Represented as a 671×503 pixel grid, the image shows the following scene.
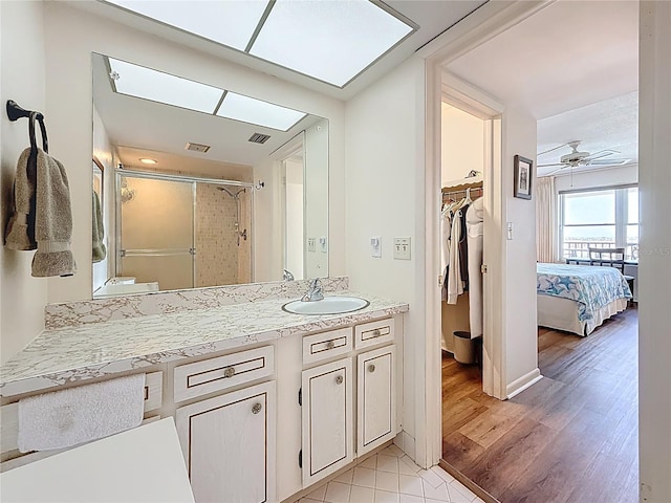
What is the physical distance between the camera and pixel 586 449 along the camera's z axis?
1.63 metres

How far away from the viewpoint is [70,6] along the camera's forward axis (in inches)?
48.8

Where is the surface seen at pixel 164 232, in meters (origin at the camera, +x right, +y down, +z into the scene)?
(-0.92, -0.10, 1.55)

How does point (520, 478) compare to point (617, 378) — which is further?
point (617, 378)

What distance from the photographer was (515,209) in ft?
7.38

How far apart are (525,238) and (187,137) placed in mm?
2530

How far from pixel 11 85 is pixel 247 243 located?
1.10 meters

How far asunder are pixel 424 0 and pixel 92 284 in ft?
6.23

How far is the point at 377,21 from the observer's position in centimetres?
134

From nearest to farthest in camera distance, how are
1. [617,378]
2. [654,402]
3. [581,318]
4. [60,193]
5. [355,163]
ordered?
[654,402], [60,193], [355,163], [617,378], [581,318]

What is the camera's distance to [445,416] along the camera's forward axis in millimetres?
1970

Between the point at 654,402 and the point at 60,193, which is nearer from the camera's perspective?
the point at 654,402

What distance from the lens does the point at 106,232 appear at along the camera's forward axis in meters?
1.39

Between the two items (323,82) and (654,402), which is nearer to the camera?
(654,402)

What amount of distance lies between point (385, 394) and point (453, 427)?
670 millimetres

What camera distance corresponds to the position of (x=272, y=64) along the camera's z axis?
161 centimetres

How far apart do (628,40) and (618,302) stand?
14.1 ft

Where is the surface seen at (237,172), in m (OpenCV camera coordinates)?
(-0.59, -0.48, 1.76)

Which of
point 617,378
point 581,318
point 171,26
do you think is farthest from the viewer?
point 581,318

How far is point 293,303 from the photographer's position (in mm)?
1683

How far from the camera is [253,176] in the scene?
1.81 m

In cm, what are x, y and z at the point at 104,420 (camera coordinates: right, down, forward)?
(-69, 51, 87)

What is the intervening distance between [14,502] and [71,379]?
36 cm
